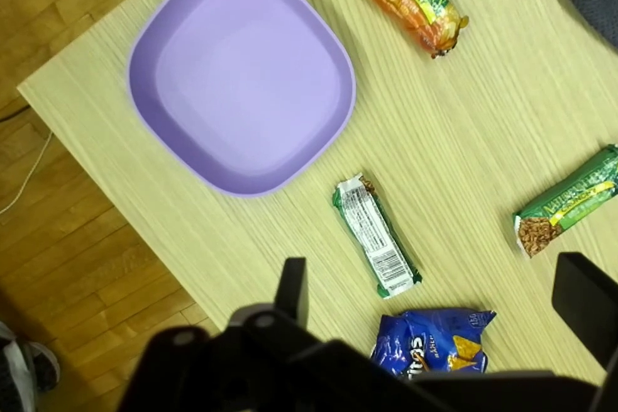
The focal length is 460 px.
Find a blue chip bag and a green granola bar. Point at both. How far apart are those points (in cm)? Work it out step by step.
Blue chip bag: at (434, 339), depth: about 48.4 cm
Green granola bar: at (577, 202), depth: about 44.2 cm
Difference in the image plane: about 19.3 cm
Depth difference = 48.4 - 44.2 = 4.2 cm
Total distance = sqrt(difference in the image plane^2 + depth difference^2) = sqrt(19.3^2 + 4.2^2) = 19.8 cm
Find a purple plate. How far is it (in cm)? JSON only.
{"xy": [246, 87], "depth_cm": 43.7}
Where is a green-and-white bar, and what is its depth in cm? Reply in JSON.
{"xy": [375, 235], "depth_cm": 45.8}
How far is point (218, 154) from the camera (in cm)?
46.0
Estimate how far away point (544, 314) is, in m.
0.512
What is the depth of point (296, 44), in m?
0.423
